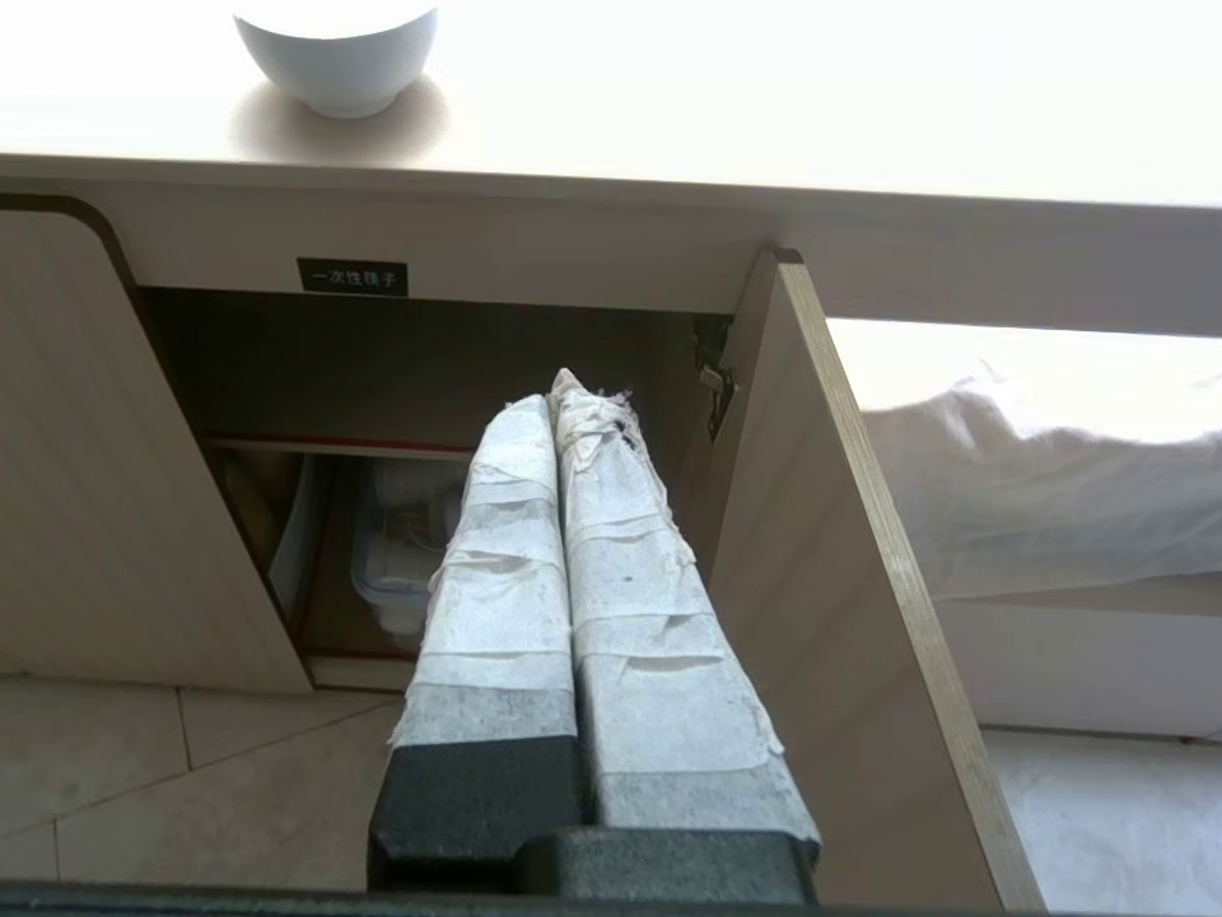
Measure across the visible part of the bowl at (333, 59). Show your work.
Physical span ≈ 8.5 cm
Edges: (253, 59), (425, 59)
Apparent span = 425 - 253 = 172 px
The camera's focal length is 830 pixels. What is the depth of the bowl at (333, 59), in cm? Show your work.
Distance = focal length · physical span / apparent span = 830 · 8.5 / 172 = 41.0 cm
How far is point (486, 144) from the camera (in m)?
0.434
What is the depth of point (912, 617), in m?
0.331
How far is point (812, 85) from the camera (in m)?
0.471
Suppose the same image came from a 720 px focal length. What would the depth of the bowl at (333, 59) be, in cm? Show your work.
Distance = focal length · physical span / apparent span = 720 · 8.5 / 172 = 35.6 cm
